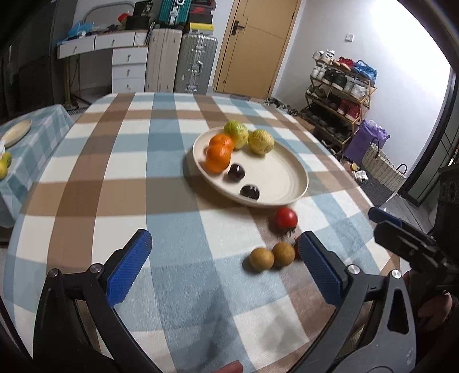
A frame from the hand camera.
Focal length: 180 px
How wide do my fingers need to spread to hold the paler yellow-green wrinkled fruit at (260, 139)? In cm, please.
Probably around 5.4 centimeters.
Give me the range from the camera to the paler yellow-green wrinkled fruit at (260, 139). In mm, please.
About 356 millimeters.
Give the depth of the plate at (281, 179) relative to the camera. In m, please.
It's roughly 0.340 meters from the lens.
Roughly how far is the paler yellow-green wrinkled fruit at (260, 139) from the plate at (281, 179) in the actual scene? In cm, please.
Best guess: 9.3 centimeters.
